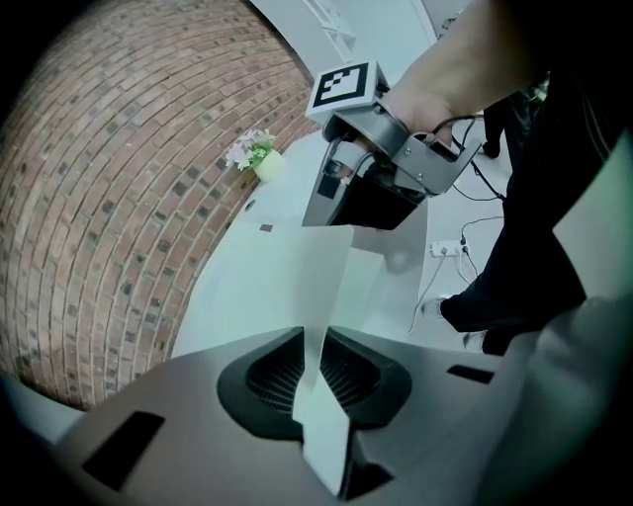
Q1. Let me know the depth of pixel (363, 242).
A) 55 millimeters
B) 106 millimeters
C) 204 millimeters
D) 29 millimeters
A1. C

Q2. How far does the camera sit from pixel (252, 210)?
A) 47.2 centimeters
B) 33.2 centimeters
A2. A

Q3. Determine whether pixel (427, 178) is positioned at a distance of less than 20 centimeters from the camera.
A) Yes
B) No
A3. A

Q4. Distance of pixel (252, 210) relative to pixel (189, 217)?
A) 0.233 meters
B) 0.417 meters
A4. A

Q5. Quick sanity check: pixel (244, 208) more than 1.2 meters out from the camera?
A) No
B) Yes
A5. A

